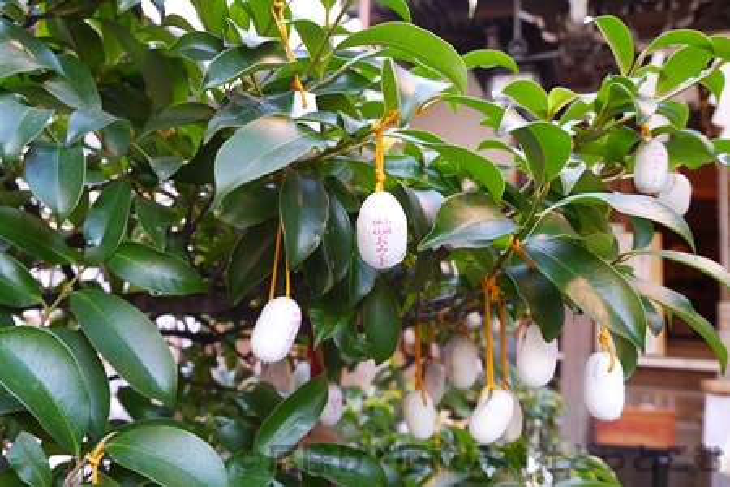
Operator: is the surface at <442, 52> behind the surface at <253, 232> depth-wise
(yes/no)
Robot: No
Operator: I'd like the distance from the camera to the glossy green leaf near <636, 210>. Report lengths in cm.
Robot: Approx. 48.0 cm
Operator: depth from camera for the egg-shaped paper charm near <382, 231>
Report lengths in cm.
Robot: Approx. 46.8 cm
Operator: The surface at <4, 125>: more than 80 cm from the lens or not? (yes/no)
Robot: No
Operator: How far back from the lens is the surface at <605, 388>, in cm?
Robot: Approx. 53.7 cm
